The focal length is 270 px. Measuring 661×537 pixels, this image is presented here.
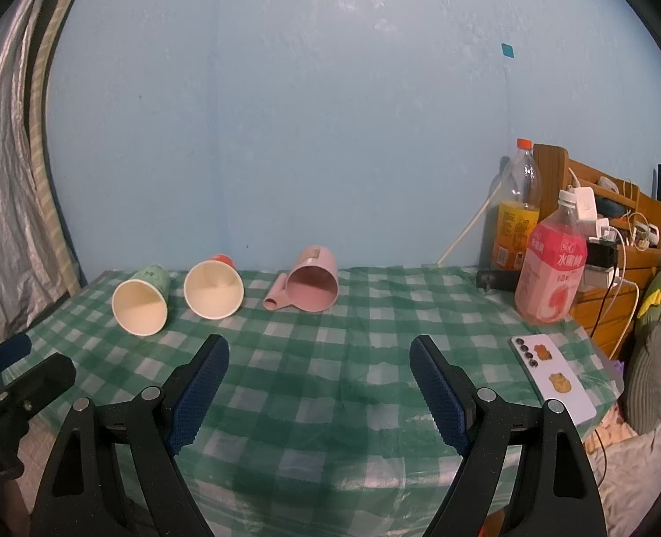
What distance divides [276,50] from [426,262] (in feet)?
1.618

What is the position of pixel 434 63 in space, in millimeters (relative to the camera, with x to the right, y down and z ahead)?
(190, -366, 355)

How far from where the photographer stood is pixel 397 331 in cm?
34.0

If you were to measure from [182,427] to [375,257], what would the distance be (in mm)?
477

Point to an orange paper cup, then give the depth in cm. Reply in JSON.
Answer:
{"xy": [214, 288], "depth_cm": 39.0}

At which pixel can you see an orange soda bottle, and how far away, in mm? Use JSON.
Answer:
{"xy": [517, 212], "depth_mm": 388}

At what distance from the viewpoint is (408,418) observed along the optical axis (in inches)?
8.48

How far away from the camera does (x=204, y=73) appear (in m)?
0.361

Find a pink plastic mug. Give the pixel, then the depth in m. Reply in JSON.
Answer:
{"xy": [311, 286], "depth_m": 0.416}

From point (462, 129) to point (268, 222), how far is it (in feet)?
1.325

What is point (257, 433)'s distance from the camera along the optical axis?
20.4 centimetres

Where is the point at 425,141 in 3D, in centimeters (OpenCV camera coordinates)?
(17.0, -22.4, 42.1)

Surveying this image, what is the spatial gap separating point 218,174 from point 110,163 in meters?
0.290

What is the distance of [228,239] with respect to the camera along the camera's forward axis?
49.9 centimetres

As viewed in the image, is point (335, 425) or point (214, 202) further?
point (214, 202)

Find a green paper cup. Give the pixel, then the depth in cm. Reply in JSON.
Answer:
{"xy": [142, 300], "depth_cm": 34.2}

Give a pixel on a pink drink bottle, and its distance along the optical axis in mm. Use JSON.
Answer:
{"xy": [550, 269], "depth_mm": 279}

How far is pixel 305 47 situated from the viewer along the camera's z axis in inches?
13.74

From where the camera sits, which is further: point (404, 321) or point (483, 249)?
point (483, 249)

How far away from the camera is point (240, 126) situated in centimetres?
41.1

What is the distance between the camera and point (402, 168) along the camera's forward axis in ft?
1.453

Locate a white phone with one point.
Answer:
(552, 380)

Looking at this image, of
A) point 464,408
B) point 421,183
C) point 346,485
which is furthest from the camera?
point 421,183
